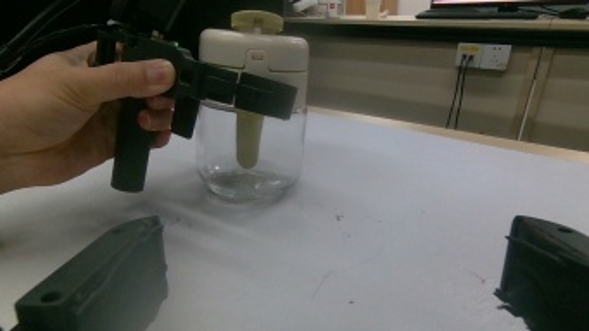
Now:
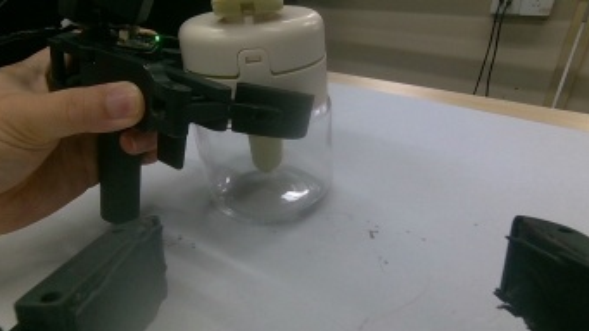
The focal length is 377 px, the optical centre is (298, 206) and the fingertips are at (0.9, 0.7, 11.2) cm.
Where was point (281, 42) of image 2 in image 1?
[279, 49]
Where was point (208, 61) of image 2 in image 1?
[221, 55]
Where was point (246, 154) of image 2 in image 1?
[231, 154]
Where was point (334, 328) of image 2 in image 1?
[303, 275]
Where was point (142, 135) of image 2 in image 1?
[158, 113]
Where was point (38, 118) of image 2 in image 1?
[92, 82]
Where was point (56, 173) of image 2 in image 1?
[88, 139]
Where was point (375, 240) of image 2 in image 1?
[339, 220]
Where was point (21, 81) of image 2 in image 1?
[71, 62]
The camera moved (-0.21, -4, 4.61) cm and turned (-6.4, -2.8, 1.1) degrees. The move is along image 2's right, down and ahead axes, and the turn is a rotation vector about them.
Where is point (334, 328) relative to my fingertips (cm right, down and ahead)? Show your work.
Same point in image 1: (303, 275)
Lens distortion: small
Without the rotation = (303, 275) rotated by (6.4, 2.8, -1.1) degrees = (322, 232)
Disparity in y = 232 − 328 = -96 px
Pixels from centre = 232 − 206 = 26 px
Depth = (focal length × move down − pixels from centre × move ahead) / disparity = (377 × (-4) − 26 × 4.61) / (-96) = (-1508 − 119.86) / (-96) = -1627.86 / (-96) = 17.0 cm
Right of the camera = (x − centre x) × depth / focal length = (334 − 298) × 17.0 / 377 = 1.6 cm
Down from the camera = (y − centre y) × depth / focal length = (328 − 206) × 17.0 / 377 = 5.5 cm
Offset = (right, down, depth) − fingertips = (1.6, 5.5, 17.0) − (0.9, 0.7, 11.2) = (0.7, 4.8, 5.8) cm
Is that point where the fingertips would close? no
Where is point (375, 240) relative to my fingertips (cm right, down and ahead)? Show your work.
Same point in image 1: (339, 220)
Lens distortion: small
Without the rotation = (339, 220) rotated by (6.4, 2.8, -1.1) degrees = (358, 177)
Disparity in y = 177 − 240 = -63 px
Pixels from centre = 177 − 206 = -29 px
Depth = (focal length × move down − pixels from centre × move ahead) / disparity = (377 × (-4) − (-29) × 4.61) / (-63) = (-1508 − (-133.69)) / (-63) = -1374.31 / (-63) = 21.8 cm
Right of the camera = (x − centre x) × depth / focal length = (375 − 298) × 21.8 / 377 = 4.5 cm
Down from the camera = (y − centre y) × depth / focal length = (240 − 206) × 21.8 / 377 = 2.0 cm
Offset = (right, down, depth) − fingertips = (4.5, 2.0, 21.8) − (0.9, 0.7, 11.2) = (3.6, 1.3, 10.6) cm
Is that point where the fingertips would close? no
